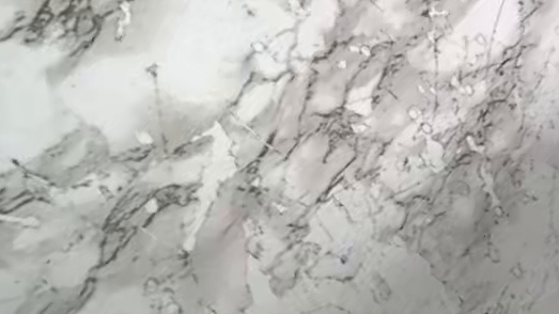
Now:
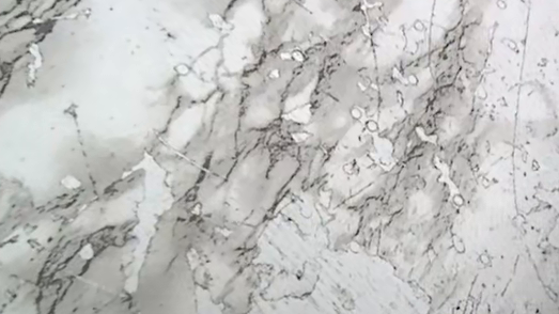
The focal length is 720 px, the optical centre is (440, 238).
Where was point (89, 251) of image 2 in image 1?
[153, 205]
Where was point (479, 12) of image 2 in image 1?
[538, 35]
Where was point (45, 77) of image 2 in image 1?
[132, 34]
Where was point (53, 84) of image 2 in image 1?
[139, 43]
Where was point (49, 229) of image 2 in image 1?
[120, 178]
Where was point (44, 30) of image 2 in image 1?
out of view
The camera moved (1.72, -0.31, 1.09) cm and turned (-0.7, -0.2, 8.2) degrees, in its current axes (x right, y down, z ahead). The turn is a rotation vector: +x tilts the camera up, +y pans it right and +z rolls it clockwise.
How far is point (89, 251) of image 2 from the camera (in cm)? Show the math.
In image 1: (153, 205)
Lens distortion: small
With the camera's turn undone = (153, 205) rotated by (0.7, 0.2, -8.2) degrees = (153, 237)
Shift in x = 153 - 89 = 64 px
Pixels from centre = 153 - 440 = -287 px
Depth = (focal length × move right - pixels from centre × move ahead) / shift = (720 × 1.72 - (-287) × 1.09) / 64 = (1238.4 - (-312.83)) / 64 = 1551.23 / 64 = 24.2 cm
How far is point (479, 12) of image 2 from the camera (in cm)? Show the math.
In image 1: (538, 35)
Lens distortion: small, but non-square pixels can throw off triangulation
Depth by eye ≈ 35.5 cm
